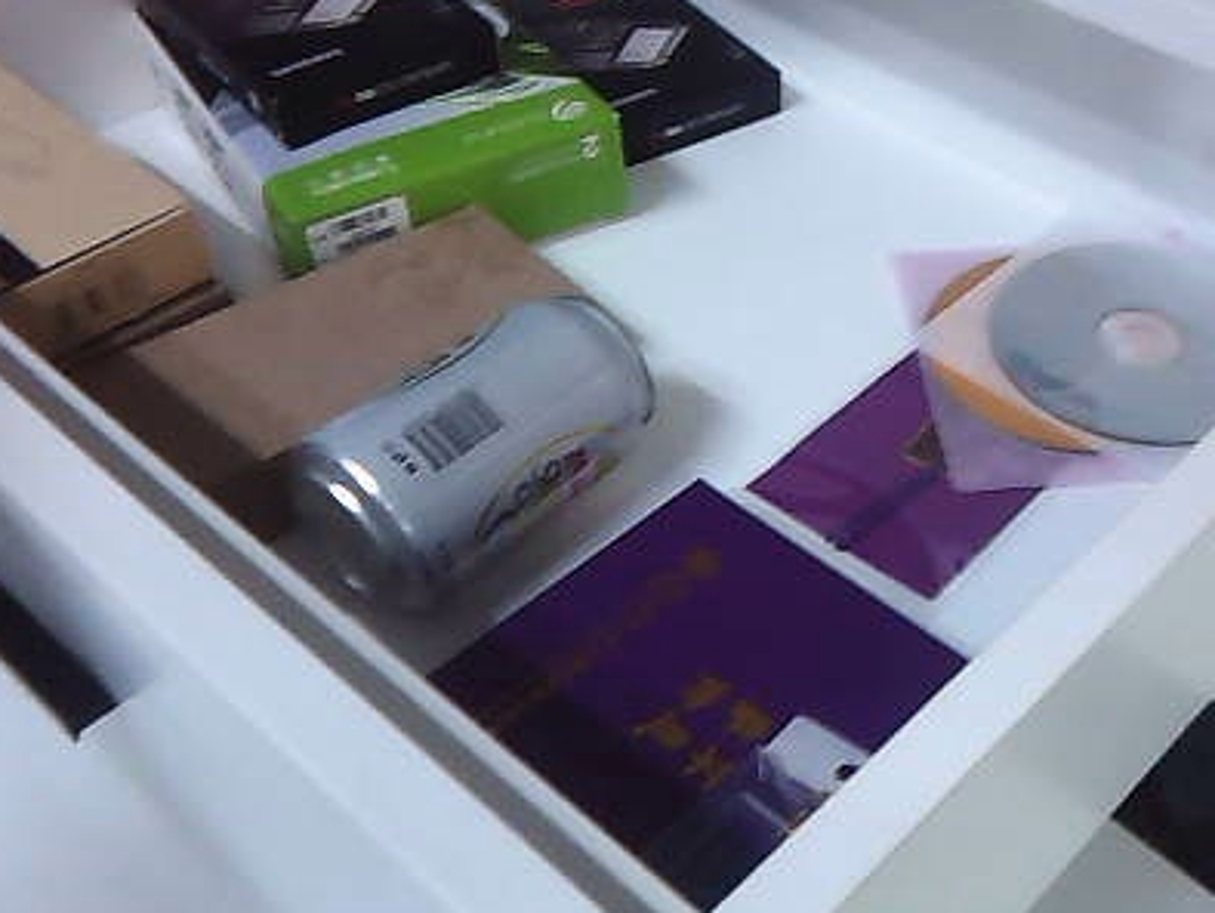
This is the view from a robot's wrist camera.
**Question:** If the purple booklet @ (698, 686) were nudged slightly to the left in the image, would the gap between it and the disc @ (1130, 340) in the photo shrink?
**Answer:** no

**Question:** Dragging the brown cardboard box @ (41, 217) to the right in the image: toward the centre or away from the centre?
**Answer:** toward the centre

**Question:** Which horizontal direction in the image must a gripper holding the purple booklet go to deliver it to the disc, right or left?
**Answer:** right

